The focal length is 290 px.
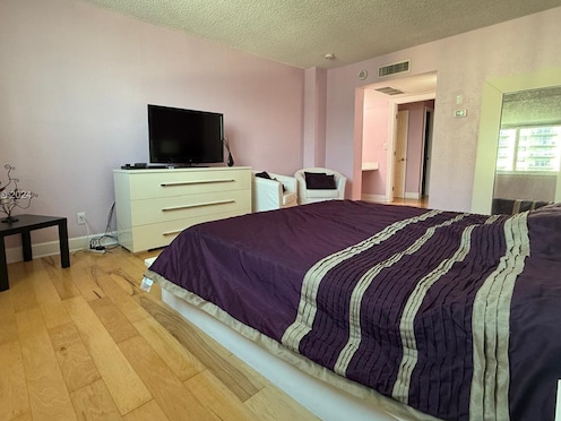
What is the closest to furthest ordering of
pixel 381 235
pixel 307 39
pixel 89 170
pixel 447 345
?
pixel 447 345 < pixel 381 235 < pixel 89 170 < pixel 307 39

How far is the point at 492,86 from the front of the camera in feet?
11.1

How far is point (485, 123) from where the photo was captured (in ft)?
11.3

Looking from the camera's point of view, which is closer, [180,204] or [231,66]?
[180,204]

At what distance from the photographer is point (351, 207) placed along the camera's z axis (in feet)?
6.62

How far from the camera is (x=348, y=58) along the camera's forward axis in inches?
165

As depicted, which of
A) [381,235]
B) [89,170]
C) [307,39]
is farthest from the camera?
[307,39]

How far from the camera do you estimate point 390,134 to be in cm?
581

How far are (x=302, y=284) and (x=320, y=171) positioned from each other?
3698 millimetres

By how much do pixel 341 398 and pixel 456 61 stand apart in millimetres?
3989

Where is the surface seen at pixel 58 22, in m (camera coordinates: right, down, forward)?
(-1.98, -1.67, 2.25)

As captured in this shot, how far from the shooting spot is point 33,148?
88.3 inches

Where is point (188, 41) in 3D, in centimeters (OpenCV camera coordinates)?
(-108, -197, 314)

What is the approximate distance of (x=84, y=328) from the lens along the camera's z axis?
56.2 inches

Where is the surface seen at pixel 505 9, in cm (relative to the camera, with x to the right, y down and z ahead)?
(215, -196, 297)

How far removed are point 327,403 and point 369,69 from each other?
440 cm

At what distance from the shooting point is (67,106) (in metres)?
2.38

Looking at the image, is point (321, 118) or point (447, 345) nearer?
point (447, 345)

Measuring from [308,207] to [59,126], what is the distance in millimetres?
2329

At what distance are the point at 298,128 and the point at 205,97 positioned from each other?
1791 millimetres

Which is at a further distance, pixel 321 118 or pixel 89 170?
pixel 321 118

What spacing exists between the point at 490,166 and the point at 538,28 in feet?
4.58

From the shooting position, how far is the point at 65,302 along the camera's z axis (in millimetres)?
1658
